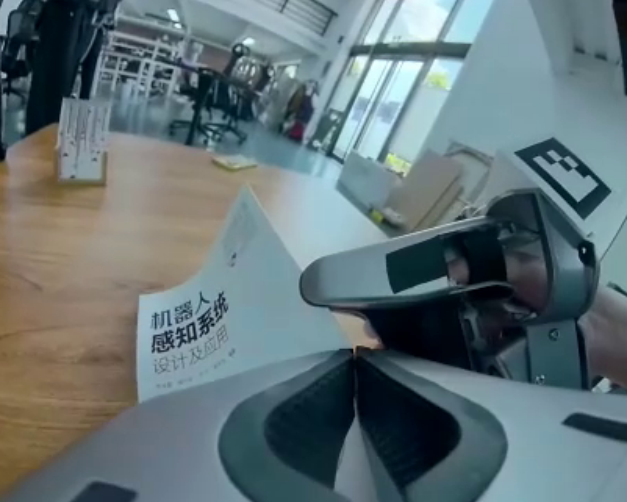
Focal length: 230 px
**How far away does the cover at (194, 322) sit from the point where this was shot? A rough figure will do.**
0.2 m, roughly.

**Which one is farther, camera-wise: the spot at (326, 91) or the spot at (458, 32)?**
The spot at (326, 91) is further away.

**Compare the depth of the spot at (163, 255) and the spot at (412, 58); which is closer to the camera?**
It's the spot at (163, 255).

